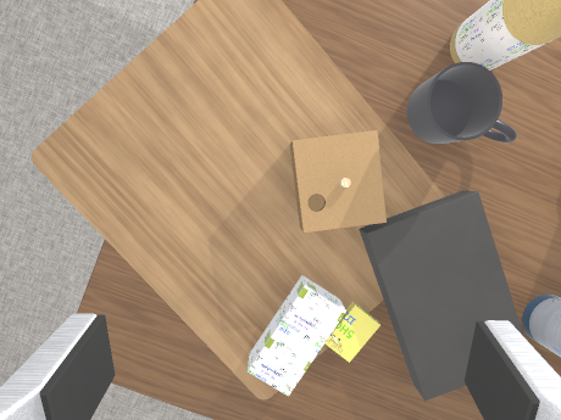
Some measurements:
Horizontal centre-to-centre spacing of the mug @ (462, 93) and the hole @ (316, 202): 0.182m
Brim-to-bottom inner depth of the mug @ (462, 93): 0.062m
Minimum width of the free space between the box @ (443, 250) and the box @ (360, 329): 0.015m
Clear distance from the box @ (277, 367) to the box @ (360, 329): 0.010m
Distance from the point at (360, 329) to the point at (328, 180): 0.186m
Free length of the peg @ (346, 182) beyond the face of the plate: 0.010m
